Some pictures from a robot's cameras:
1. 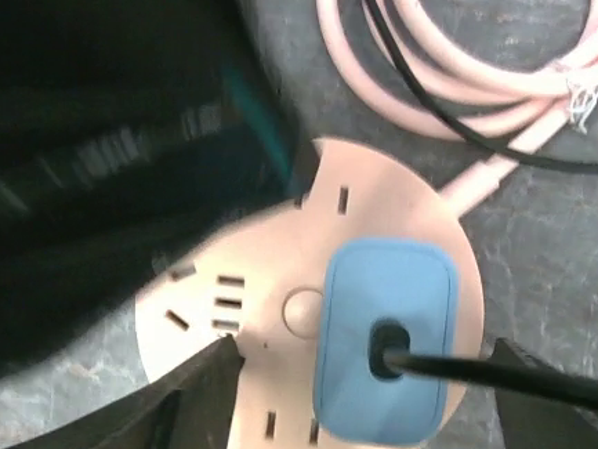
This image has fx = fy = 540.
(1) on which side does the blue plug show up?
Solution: right
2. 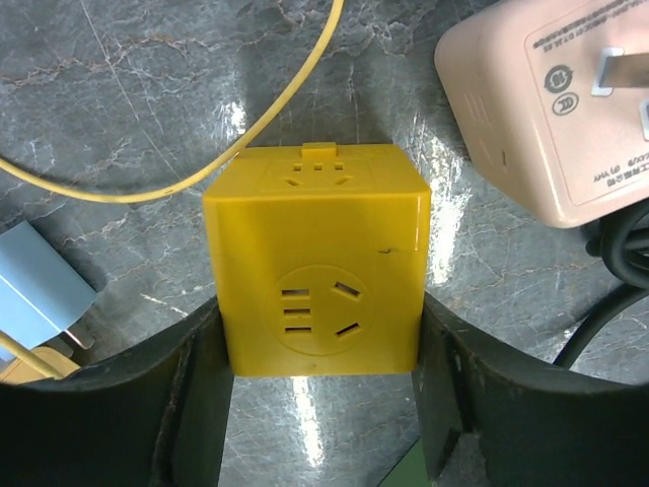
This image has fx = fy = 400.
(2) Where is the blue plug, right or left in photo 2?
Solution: left
